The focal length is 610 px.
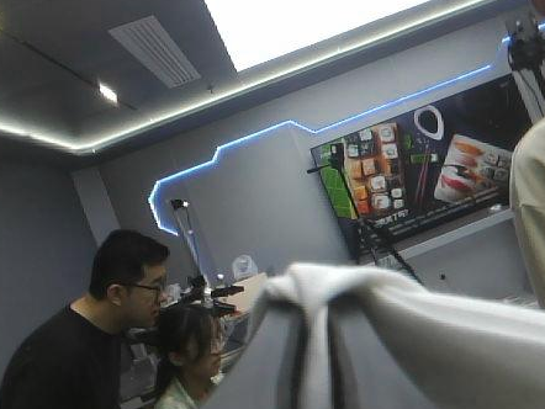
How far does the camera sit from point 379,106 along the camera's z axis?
410.3 cm

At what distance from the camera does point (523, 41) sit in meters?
1.454

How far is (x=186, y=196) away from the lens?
4.518 metres

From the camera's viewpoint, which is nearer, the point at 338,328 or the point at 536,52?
the point at 338,328

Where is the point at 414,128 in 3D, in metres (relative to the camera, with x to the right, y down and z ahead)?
(0.940, -0.501, 3.955)

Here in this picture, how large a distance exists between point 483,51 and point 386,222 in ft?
4.288

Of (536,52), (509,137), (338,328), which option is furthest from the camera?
(509,137)

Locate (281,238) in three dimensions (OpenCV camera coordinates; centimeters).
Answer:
(6.7, 23.9, 432.0)

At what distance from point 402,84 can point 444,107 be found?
343 millimetres

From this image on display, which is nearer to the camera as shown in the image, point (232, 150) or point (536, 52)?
point (536, 52)

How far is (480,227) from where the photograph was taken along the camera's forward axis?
149.57 inches

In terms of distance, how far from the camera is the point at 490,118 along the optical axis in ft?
12.537

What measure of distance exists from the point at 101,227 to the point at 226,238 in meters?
0.896

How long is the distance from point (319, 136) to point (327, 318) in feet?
13.636

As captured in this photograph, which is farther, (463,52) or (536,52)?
(463,52)

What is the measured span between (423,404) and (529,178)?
2.321ft

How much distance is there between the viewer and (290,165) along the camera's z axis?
14.218ft

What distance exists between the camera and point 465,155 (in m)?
3.846

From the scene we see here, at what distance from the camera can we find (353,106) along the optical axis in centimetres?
416.2

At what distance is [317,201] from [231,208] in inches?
25.21

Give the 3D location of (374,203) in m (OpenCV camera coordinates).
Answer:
(0.675, -0.004, 4.012)

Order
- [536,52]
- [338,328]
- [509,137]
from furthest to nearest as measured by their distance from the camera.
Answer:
[509,137] > [536,52] > [338,328]

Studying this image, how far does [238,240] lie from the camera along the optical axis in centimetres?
440.0
